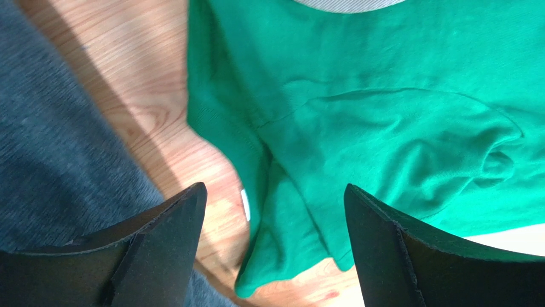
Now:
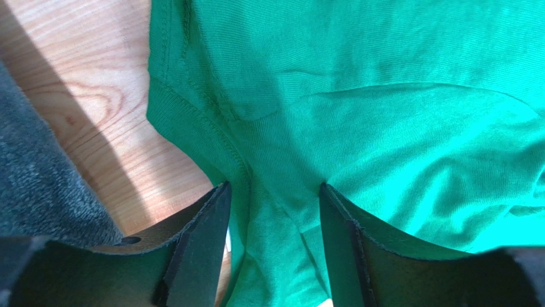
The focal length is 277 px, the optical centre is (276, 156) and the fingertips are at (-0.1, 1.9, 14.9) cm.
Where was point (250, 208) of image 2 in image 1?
[267, 189]
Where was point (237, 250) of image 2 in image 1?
[255, 219]
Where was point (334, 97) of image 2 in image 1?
[329, 100]
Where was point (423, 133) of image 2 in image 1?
[397, 123]
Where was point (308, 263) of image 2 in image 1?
[312, 230]
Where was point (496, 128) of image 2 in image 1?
[455, 119]
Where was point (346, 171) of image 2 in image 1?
[342, 157]
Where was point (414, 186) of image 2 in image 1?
[395, 164]
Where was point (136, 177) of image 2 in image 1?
[178, 169]
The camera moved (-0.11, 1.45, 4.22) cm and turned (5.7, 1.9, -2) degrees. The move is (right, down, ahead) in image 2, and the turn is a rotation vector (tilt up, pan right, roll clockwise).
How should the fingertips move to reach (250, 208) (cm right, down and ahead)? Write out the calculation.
Same point in image 1: (267, 189)
Lens distortion: small
Without the rotation = (267, 189) rotated by (-5.7, -1.9, 2) degrees = (256, 217)
Shift in y = 217 - 208 = 9 px, too small to triangulate
Estimated depth ≈ 15.3 cm
Right of the camera = (x - centre x) * depth / focal length = (250 - 276) * 15.3 / 277 = -1.4 cm
Down from the camera = (y - centre y) * depth / focal length = (208 - 156) * 15.3 / 277 = 2.9 cm
Offset = (right, down, depth) - fingertips = (-1.4, 2.9, 15.3) - (-0.1, 1.9, 14.9) = (-1.3, 1.0, 0.4) cm
Between the fingers? yes
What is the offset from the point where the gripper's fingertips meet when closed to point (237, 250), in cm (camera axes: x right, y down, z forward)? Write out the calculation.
Same point in image 1: (255, 219)
Lens distortion: small
Without the rotation = (255, 219) rotated by (-5.7, -1.9, 2) degrees = (242, 248)
Shift in x = 242 - 237 = 5 px, too small to triangulate
Estimated depth ≈ 17.0 cm
Right of the camera = (x - centre x) * depth / focal length = (237 - 276) * 17.0 / 277 = -2.4 cm
Down from the camera = (y - centre y) * depth / focal length = (250 - 156) * 17.0 / 277 = 5.8 cm
Offset = (right, down, depth) - fingertips = (-2.4, 5.8, 17.0) - (-0.1, 1.9, 14.9) = (-2.3, 3.9, 2.1) cm
Between the fingers? no
